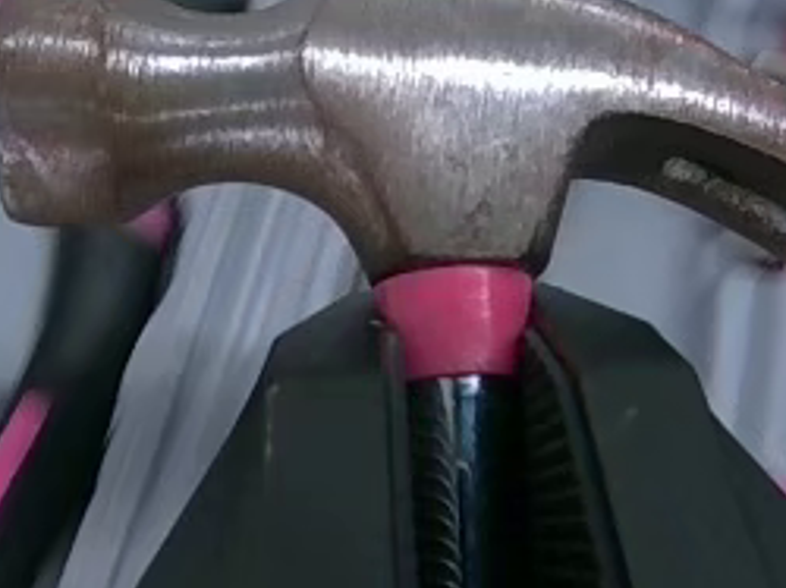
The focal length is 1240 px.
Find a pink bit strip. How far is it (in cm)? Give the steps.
Pixel: (457, 316)
Opposite edges: (390, 326), (525, 315)
Apparent size = sqrt((525 - 390)^2 + (326 - 315)^2) = 135 px
Actual size: about 1.0 cm
Distance = focal length * actual size / apparent size = 1240 * 1.0 / 135 = 9.2 cm
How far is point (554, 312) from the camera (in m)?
0.092
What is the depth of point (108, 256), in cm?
16.6
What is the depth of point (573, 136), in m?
0.095
